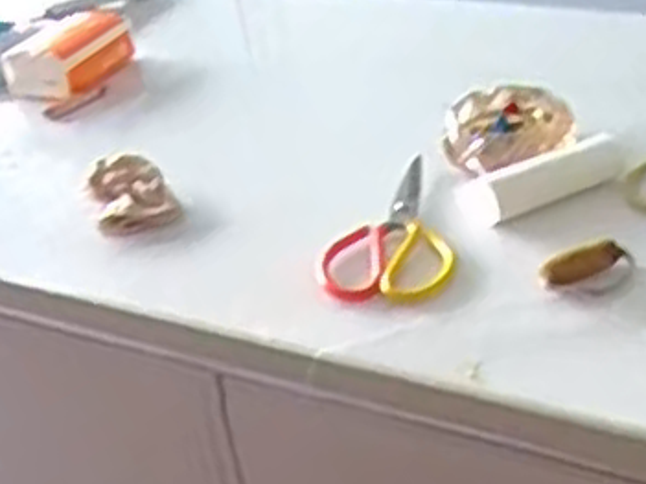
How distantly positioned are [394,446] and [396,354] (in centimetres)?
21.8

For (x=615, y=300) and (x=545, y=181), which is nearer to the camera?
(x=615, y=300)

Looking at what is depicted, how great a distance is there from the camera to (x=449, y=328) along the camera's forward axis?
856 millimetres

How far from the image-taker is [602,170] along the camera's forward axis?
96.8 cm

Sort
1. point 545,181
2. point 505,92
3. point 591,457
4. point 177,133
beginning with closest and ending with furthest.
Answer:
point 591,457 → point 545,181 → point 505,92 → point 177,133

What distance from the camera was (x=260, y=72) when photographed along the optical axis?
1.30 metres

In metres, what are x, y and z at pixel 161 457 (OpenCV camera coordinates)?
(-0.153, 0.204, 1.072)

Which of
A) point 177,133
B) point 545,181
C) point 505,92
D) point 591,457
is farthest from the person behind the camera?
point 177,133

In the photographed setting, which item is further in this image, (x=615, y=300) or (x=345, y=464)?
(x=345, y=464)

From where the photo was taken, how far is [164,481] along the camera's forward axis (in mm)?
1097

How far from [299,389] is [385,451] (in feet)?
0.42

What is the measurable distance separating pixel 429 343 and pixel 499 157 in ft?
0.75

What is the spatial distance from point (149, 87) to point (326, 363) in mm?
558

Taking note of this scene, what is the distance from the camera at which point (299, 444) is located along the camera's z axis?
1007 millimetres

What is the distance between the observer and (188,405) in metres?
0.99

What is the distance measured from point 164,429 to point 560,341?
397 mm

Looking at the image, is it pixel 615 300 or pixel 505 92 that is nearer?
pixel 615 300

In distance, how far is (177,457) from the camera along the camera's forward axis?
3.475 feet

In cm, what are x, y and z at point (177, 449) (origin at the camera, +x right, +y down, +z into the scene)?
(-13.5, 19.3, 105.0)

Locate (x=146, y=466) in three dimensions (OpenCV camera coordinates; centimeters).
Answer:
(-17.0, 21.7, 109.1)

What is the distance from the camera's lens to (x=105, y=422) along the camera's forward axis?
1068 mm

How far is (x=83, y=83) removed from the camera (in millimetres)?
1312

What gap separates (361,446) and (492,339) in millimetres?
235
